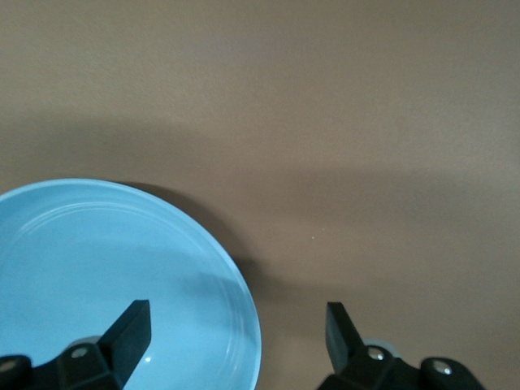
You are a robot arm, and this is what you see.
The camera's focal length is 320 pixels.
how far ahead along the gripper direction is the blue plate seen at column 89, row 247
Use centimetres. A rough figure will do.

4 cm or so.

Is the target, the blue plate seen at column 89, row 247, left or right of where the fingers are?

Left!

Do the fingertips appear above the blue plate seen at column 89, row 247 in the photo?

No.

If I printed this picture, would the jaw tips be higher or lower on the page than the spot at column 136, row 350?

In the picture, the jaw tips appear higher than the spot at column 136, row 350.

